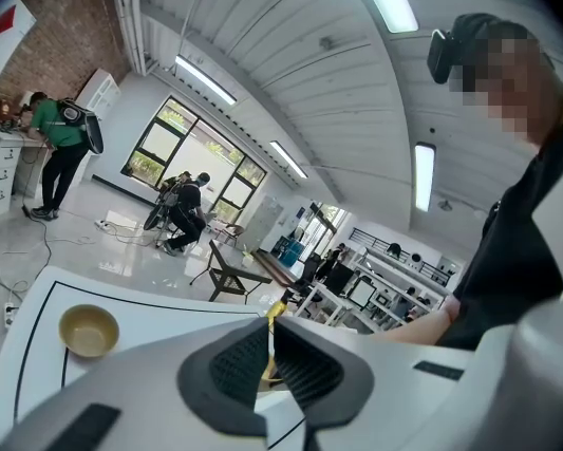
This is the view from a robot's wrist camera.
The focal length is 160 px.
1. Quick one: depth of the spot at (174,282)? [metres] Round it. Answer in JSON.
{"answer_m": 1.53}
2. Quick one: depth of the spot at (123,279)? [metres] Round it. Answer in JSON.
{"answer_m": 1.03}
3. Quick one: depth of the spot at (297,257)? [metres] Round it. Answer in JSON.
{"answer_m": 4.80}
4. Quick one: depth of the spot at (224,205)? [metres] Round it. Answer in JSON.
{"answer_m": 4.55}
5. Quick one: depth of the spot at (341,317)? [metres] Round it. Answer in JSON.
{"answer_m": 2.43}
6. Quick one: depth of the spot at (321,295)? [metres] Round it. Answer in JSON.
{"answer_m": 2.92}
